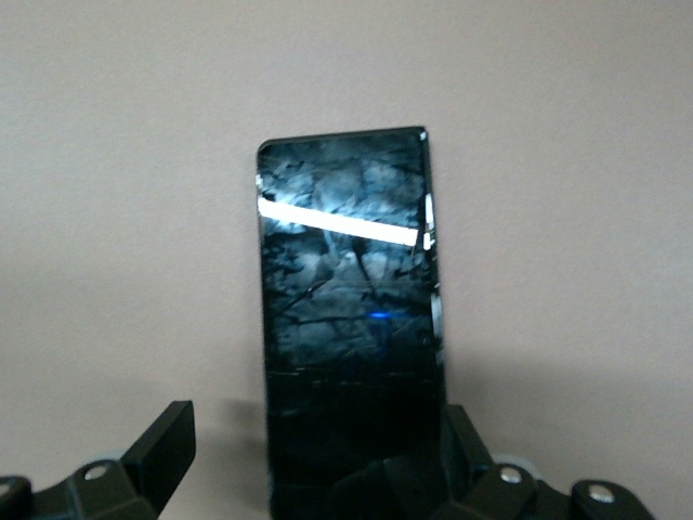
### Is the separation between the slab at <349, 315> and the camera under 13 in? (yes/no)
Yes

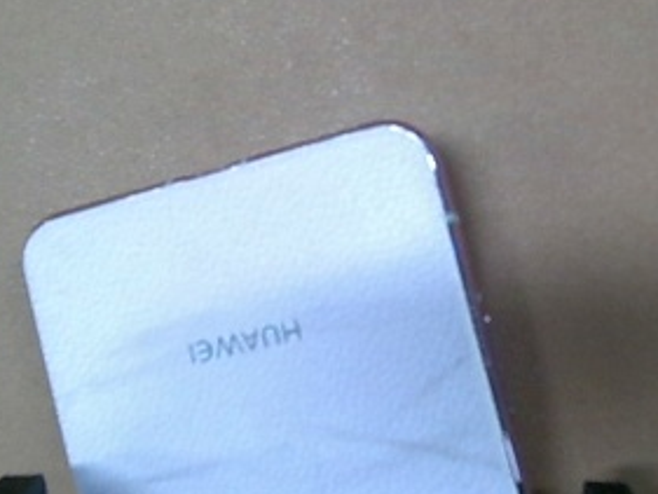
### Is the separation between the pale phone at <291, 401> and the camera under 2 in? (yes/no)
No

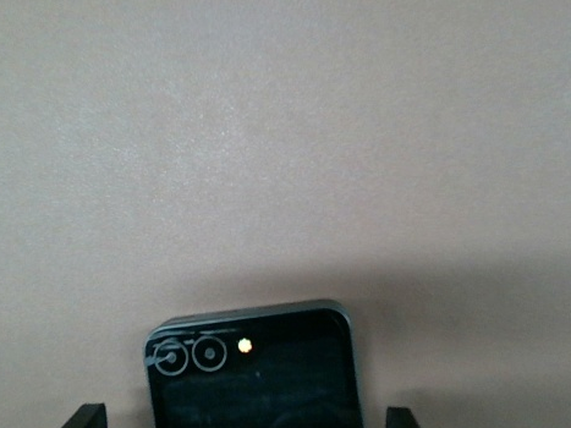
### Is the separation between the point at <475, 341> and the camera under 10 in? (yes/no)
Yes

